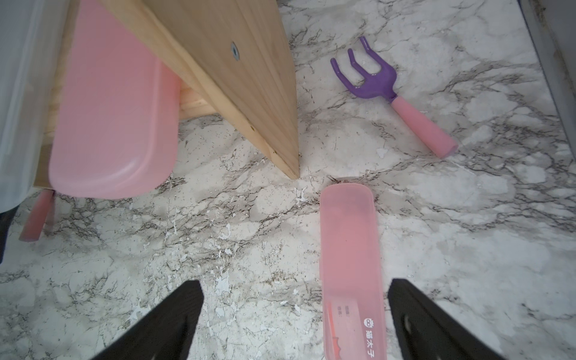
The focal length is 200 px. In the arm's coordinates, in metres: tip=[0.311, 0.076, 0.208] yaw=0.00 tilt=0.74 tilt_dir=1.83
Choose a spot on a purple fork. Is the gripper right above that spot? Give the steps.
Purple fork: at (379, 83)
Where the gripper would land: (321, 255)
Error right in the picture ≈ 0.096 m
Error up in the picture ≈ 0.240 m
Picture right, in the arm's axes = (cos(yaw), sin(yaw)) = (cos(0.00), sin(0.00)) = (1.000, 0.000)
Picture up, in the arm's axes = (-sin(yaw), cos(yaw)) = (0.000, 1.000)
Move = error right * picture right + error up * picture up = 0.096 * (1.000, 0.000) + 0.240 * (0.000, 1.000) = (0.096, 0.240) m
Target = tip + move = (0.311, 0.076) + (0.096, 0.240) = (0.407, 0.316) m
Distance to move = sqrt(0.096^2 + 0.240^2) = 0.258 m
Lined up (within 0.02 m)? 0.258 >= 0.02, so no
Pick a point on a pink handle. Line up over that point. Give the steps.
Pink handle: at (427, 130)
Where the gripper would land: (321, 255)
Error right in the picture ≈ 0.147 m
Error up in the picture ≈ 0.155 m
Picture right, in the arm's axes = (cos(yaw), sin(yaw)) = (cos(0.00), sin(0.00)) = (1.000, 0.000)
Picture up, in the arm's axes = (-sin(yaw), cos(yaw)) = (0.000, 1.000)
Move = error right * picture right + error up * picture up = 0.147 * (1.000, 0.000) + 0.155 * (0.000, 1.000) = (0.147, 0.155) m
Target = tip + move = (0.311, 0.076) + (0.147, 0.155) = (0.458, 0.231) m
Distance to move = sqrt(0.147^2 + 0.155^2) = 0.214 m
Lined up to begin with (within 0.02 m)? 0.214 >= 0.02, so no
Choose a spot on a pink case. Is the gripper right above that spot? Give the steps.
Pink case: at (115, 146)
Where the gripper would land: (321, 255)
Error right in the picture ≈ -0.088 m
Error up in the picture ≈ 0.065 m
Picture right, in the arm's axes = (cos(yaw), sin(yaw)) = (cos(0.00), sin(0.00)) = (1.000, 0.000)
Picture up, in the arm's axes = (-sin(yaw), cos(yaw)) = (0.000, 1.000)
Move = error right * picture right + error up * picture up = -0.088 * (1.000, 0.000) + 0.065 * (0.000, 1.000) = (-0.088, 0.065) m
Target = tip + move = (0.311, 0.076) + (-0.088, 0.065) = (0.223, 0.141) m
Distance to move = sqrt((-0.088)^2 + 0.065^2) = 0.109 m
Lined up (within 0.02 m)? 0.109 >= 0.02, so no
